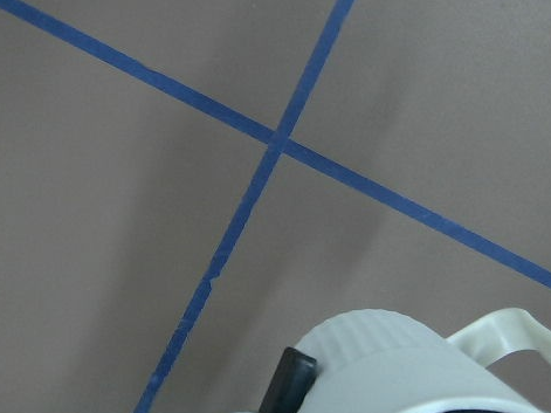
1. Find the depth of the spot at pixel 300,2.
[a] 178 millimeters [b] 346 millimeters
b
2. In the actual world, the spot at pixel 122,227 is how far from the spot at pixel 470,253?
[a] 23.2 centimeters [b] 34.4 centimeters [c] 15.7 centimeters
a
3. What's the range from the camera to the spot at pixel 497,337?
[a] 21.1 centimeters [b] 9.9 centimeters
a
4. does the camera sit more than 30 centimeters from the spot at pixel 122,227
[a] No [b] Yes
b
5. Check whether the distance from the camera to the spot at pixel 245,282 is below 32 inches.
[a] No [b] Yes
b
